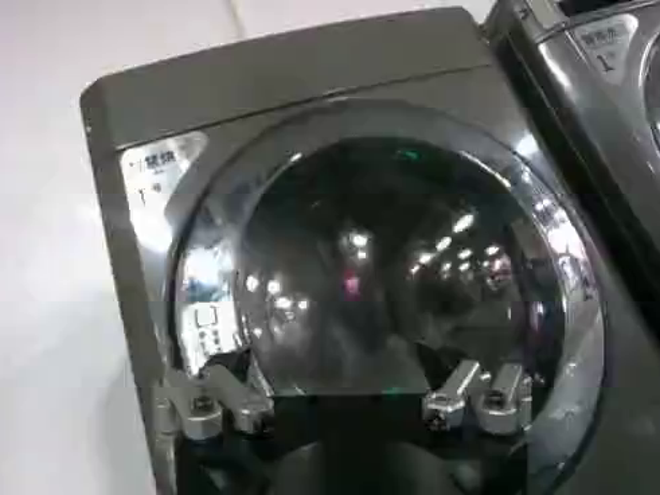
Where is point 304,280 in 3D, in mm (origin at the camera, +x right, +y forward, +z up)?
(-32, 545, -41)

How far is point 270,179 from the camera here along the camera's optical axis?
0.537 meters

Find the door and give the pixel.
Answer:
[383, 289]

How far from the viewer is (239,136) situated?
0.564 meters

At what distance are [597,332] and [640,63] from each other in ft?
1.355

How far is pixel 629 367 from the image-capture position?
1.706 feet

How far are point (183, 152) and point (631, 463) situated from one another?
62.2cm

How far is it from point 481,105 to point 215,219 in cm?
39.4

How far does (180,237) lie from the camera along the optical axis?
50.7cm

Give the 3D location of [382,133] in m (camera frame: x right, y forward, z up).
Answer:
(0.066, 0.567, 0.144)

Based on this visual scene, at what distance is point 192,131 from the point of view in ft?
1.837

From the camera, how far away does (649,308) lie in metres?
0.580

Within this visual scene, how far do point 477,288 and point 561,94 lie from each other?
0.314 m

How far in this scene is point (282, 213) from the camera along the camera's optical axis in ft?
1.796

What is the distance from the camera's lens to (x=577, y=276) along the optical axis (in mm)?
530
